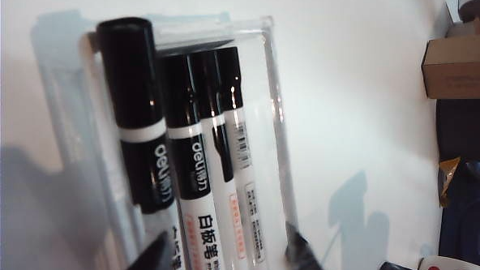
(1) right shift needed to reach the box located at x=273, y=108? Yes or no?
Solution: yes
(2) Determine if the end effector, advanced 60 mm along its pointing direction, would still be short of the box located at x=273, y=108. Yes or no?
Solution: yes
(3) 30 mm forward along the gripper axis — would that still leave it short of the markers located at x=199, y=172? Yes or no?
Solution: yes
(4) Please check if the fingers are aligned to the markers located at x=199, y=172 within 20 mm. Yes or no?
Solution: no
